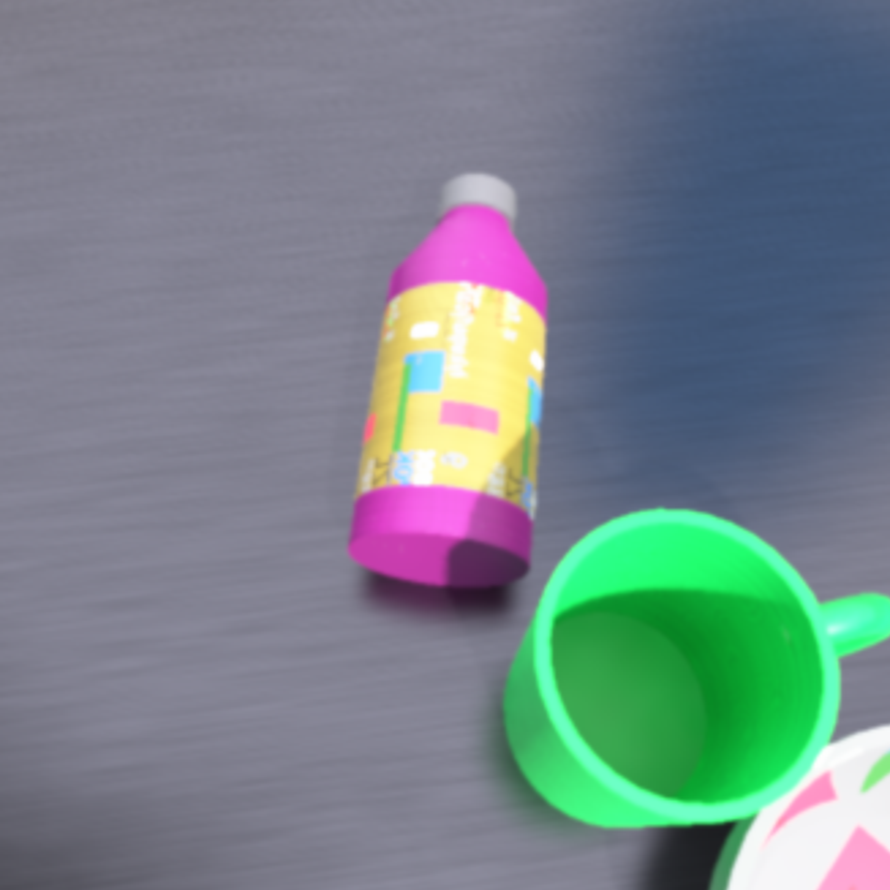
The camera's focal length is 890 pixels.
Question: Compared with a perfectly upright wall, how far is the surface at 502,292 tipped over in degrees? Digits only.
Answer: 65

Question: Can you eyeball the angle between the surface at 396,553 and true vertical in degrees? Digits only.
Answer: 0

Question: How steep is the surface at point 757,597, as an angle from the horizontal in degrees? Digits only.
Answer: 90

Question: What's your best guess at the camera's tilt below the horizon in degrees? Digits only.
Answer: 67

